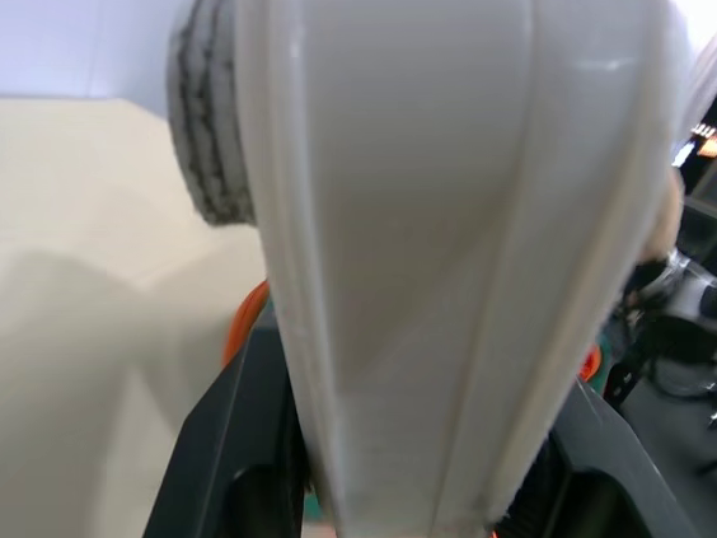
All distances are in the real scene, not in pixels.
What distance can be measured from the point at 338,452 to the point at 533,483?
0.024m

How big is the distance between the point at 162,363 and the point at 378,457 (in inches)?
11.06

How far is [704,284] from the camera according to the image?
1.313 feet

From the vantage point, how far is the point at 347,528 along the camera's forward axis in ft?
0.230

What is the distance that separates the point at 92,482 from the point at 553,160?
0.818ft

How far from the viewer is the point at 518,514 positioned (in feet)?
0.209

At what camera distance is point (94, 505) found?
0.216 m

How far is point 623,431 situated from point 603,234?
0.083 feet

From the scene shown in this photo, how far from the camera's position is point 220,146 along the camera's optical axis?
0.059 metres

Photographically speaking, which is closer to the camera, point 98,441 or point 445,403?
point 445,403

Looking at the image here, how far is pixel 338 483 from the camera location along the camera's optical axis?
0.212 ft

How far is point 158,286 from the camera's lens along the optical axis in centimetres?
37.6

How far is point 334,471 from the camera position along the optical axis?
0.208 ft

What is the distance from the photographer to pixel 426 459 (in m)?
0.061

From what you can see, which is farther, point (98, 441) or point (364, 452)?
point (98, 441)

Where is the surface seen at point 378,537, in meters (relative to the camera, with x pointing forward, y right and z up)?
(0.073, 0.003, -0.040)

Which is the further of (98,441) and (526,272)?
(98,441)

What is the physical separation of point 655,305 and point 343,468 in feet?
1.348

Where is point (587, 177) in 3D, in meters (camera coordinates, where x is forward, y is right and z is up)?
(0.054, 0.024, 0.010)

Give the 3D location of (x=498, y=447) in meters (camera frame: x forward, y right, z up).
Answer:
(0.060, 0.017, -0.021)
